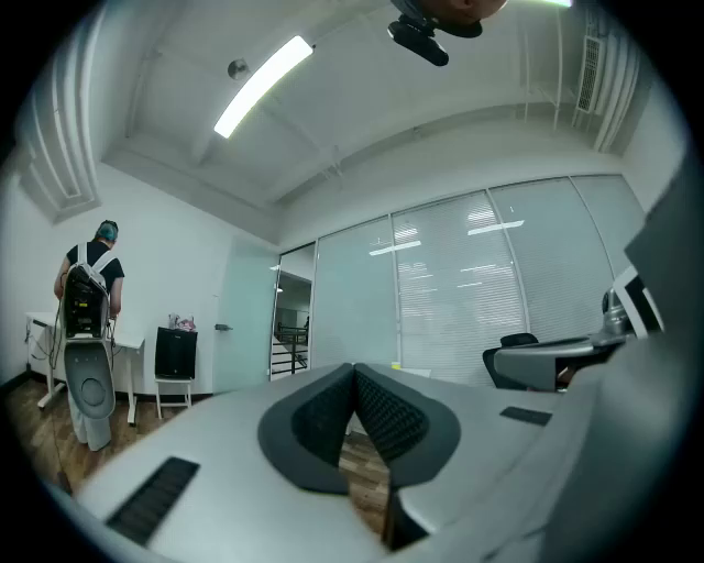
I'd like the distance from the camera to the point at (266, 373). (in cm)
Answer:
221 cm
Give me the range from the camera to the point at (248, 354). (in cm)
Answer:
205 cm
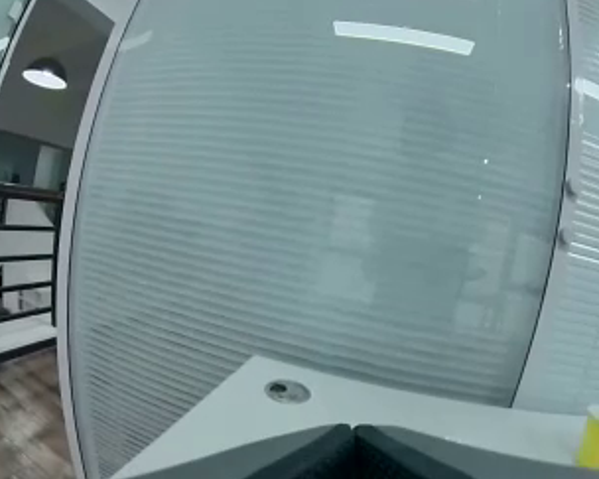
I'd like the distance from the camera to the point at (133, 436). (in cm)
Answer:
65 cm
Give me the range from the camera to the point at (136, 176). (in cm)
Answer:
64 cm
